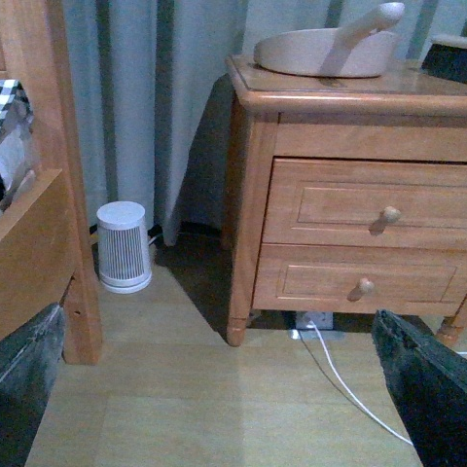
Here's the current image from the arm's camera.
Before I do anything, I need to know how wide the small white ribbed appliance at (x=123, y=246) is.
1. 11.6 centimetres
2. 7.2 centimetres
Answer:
1.
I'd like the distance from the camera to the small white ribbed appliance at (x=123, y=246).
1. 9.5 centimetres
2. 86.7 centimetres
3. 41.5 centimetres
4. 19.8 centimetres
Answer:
2.
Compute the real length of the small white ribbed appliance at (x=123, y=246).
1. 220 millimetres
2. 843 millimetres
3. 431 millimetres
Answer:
1.
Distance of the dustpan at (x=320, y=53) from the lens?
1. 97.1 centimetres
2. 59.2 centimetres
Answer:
2.
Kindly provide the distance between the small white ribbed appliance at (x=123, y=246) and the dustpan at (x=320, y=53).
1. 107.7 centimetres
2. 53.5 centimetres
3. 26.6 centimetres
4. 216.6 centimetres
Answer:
2.
